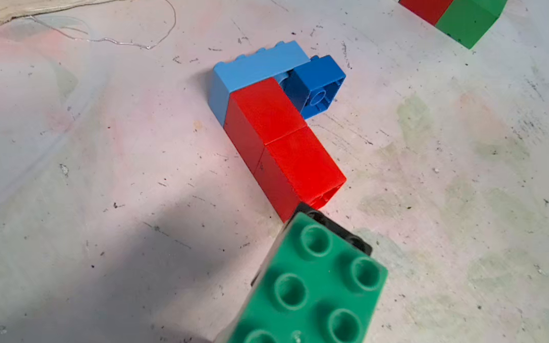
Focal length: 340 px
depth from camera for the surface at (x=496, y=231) 0.249 meters, roughly.
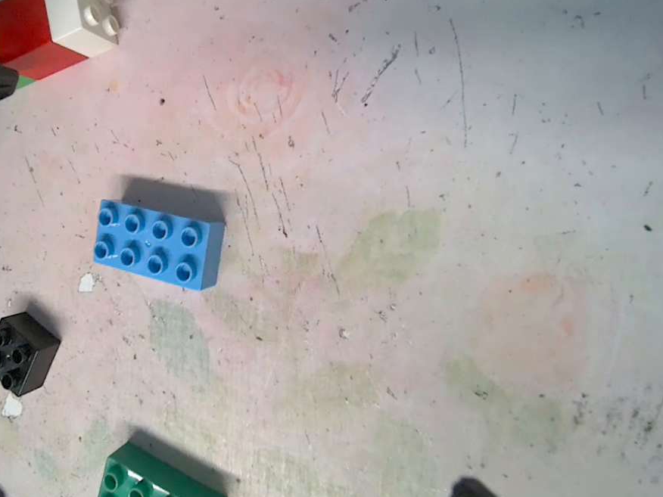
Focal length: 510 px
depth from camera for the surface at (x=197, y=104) 0.257 meters, roughly.
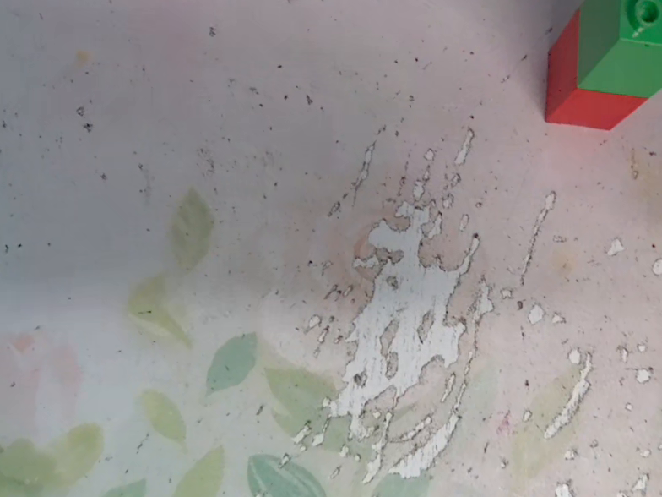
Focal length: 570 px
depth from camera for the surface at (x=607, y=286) 0.239 meters, roughly.
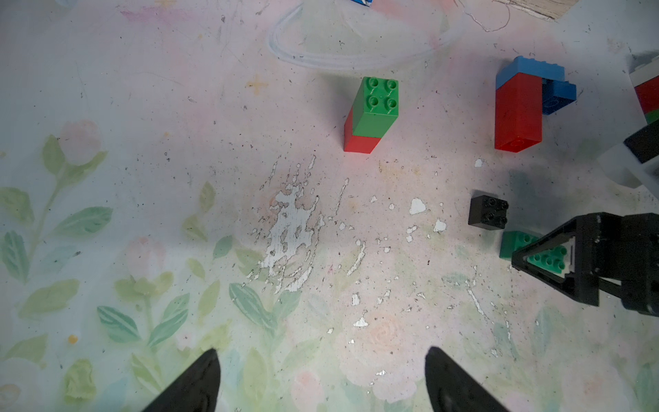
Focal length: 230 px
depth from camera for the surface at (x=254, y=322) 0.240 meters, roughly.
